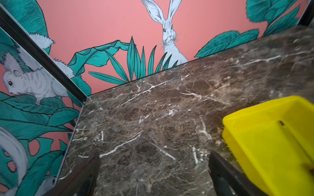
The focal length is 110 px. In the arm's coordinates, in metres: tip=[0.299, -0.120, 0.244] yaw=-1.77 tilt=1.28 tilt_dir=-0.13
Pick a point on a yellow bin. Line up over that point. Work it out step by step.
Yellow bin: at (254, 109)
Where the gripper would land: (178, 195)
Error right in the image ≈ 0.205 m
Error up in the image ≈ 0.126 m
Image right, in the arm's axes = (cos(yaw), sin(yaw)) = (cos(-1.77), sin(-1.77)) = (-0.198, -0.980)
Image up, in the arm's axes = (-sin(yaw), cos(yaw)) = (0.980, -0.198)
Move = error right × image right + error up × image up = 0.205 × (-0.198, -0.980) + 0.126 × (0.980, -0.198) = (0.083, -0.226) m
Target = tip + move = (0.299, -0.120) + (0.083, -0.226) = (0.382, -0.346) m
Distance to move = √(0.083² + (-0.226)²) = 0.241 m
Lined up already (within 0.02 m)? 0.241 ≥ 0.02, so no
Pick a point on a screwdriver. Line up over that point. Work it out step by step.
Screwdriver: at (281, 123)
Where the gripper would land: (178, 195)
Error right in the image ≈ 0.287 m
Error up in the image ≈ 0.120 m
Image right, in the arm's axes = (cos(yaw), sin(yaw)) = (cos(-1.77), sin(-1.77)) = (-0.198, -0.980)
Image up, in the arm's axes = (-sin(yaw), cos(yaw)) = (0.980, -0.198)
Move = error right × image right + error up × image up = 0.287 × (-0.198, -0.980) + 0.120 × (0.980, -0.198) = (0.061, -0.305) m
Target = tip + move = (0.299, -0.120) + (0.061, -0.305) = (0.360, -0.425) m
Distance to move = √(0.061² + (-0.305)²) = 0.311 m
Lined up already (within 0.02 m)? 0.311 ≥ 0.02, so no
